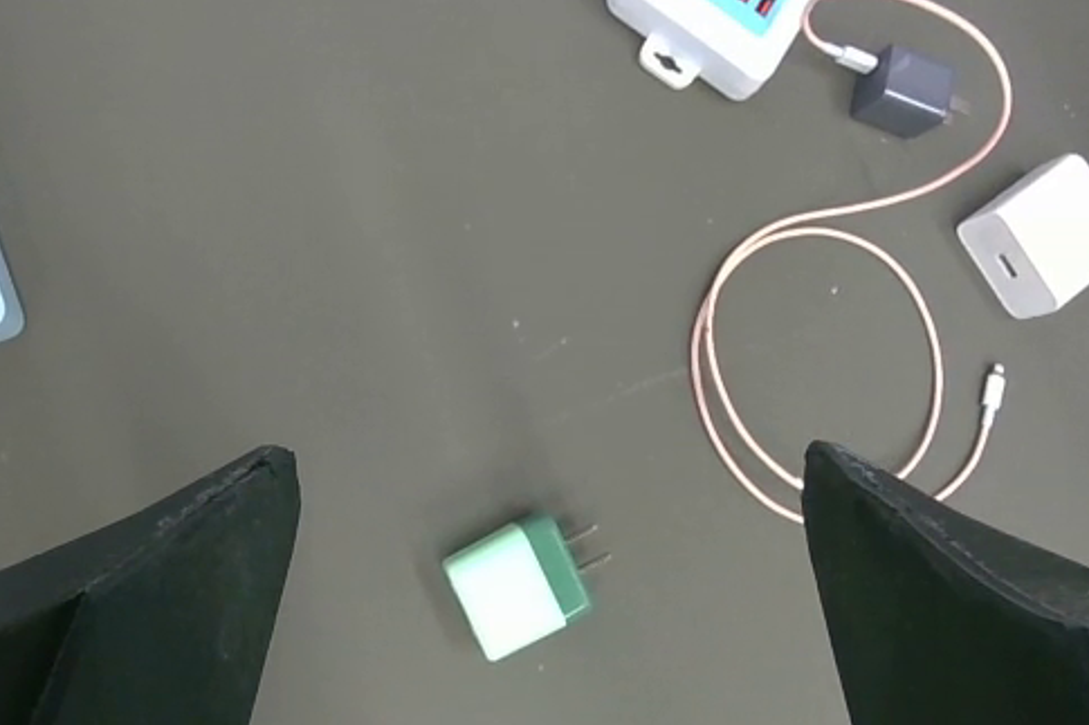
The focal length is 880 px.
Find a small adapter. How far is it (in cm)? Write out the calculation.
Position in the image: (1051, 234)
Edge pixels: (1013, 188), (1085, 289)
Apparent size = sqrt((1085 - 1013)**2 + (289 - 188)**2) = 124 px
Actual size ~ 5.6 cm
Depth = focal length * actual size / apparent size = 880 * 5.6 / 124 = 39.7 cm
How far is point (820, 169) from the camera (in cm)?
40.7
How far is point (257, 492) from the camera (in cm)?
13.0
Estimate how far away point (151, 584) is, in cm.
9.7
